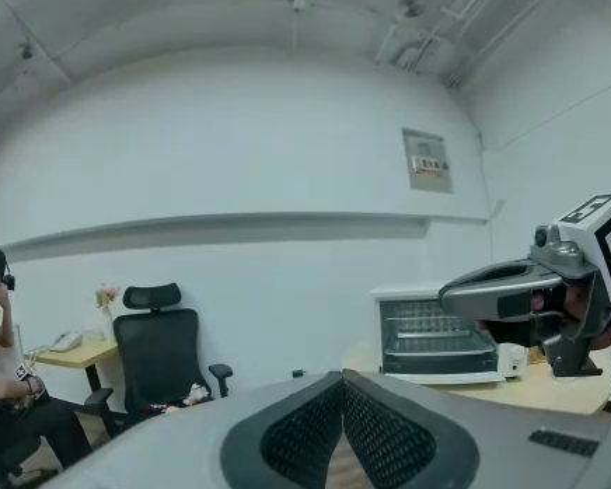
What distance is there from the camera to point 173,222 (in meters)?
1.351

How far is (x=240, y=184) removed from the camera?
1.337 m

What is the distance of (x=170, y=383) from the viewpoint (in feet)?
3.183

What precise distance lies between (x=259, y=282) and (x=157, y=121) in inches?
56.16

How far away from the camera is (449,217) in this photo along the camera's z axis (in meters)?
1.459

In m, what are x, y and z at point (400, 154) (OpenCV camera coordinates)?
(0.705, -0.705, 1.476)

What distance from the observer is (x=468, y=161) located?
153.1 centimetres

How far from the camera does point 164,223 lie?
134.6 cm

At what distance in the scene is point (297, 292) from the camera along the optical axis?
1407mm

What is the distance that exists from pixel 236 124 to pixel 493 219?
86.34 inches

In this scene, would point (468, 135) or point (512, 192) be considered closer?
point (512, 192)

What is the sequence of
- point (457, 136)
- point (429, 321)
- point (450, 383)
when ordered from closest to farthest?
1. point (450, 383)
2. point (429, 321)
3. point (457, 136)

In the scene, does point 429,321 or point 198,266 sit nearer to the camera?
point 429,321

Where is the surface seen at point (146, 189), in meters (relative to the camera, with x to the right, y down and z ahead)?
(-1.074, -0.383, 1.278)

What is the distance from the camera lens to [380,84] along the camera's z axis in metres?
1.564

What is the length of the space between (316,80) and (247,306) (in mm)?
1789

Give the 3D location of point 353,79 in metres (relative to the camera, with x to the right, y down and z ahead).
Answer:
(0.365, -1.413, 1.542)

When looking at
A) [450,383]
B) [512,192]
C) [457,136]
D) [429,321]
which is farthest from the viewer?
[457,136]

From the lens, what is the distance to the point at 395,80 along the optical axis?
1.593 m

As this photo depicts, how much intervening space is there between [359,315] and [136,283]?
1.611 metres

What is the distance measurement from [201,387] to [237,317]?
49.2cm

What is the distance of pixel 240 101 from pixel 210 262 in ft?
3.859

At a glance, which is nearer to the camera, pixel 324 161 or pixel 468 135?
pixel 324 161
